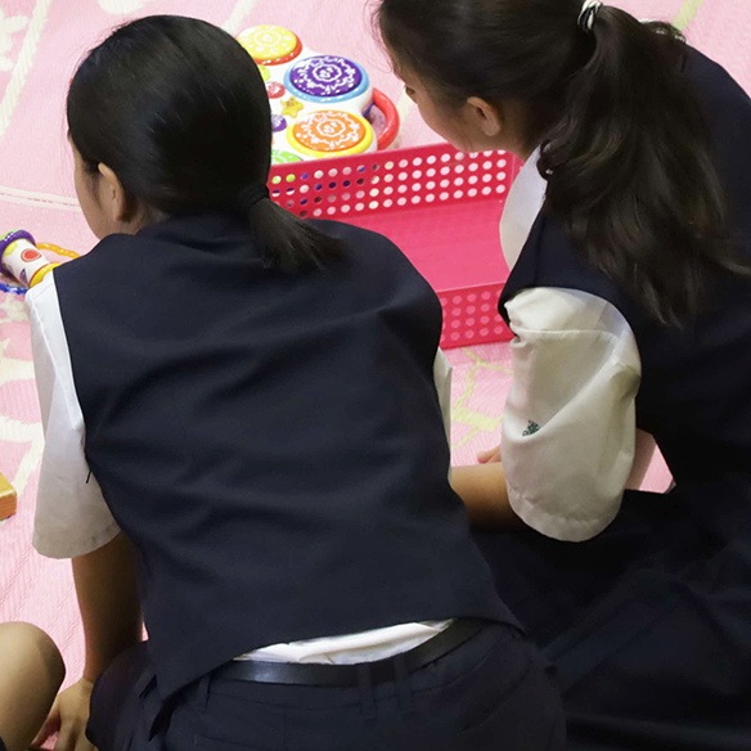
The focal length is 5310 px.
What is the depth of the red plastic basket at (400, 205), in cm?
538.5
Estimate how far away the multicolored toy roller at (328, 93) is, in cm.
553.7
